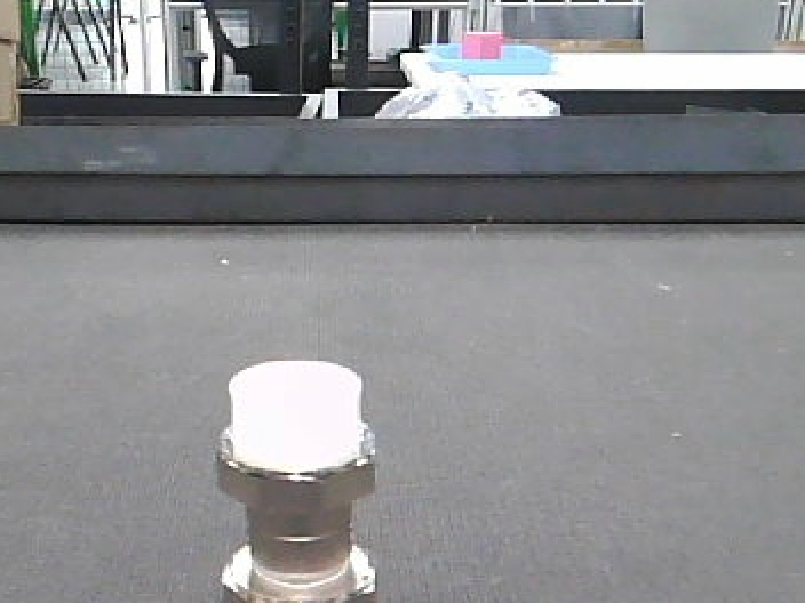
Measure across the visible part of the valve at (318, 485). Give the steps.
True size ≈ 4.4 cm
Endpoints: (220, 485), (373, 485)
Size in pixels = 373 - 220 = 153 px
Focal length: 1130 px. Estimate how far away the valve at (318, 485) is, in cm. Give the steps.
Distance = focal length × true size / size in pixels = 1130 × 4.4 / 153 = 32.5 cm
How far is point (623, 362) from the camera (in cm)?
63.0
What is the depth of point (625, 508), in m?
0.468
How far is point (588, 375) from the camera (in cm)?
61.1
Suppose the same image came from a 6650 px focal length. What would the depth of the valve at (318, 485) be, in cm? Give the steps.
Distance = focal length × true size / size in pixels = 6650 × 4.4 / 153 = 191.2 cm
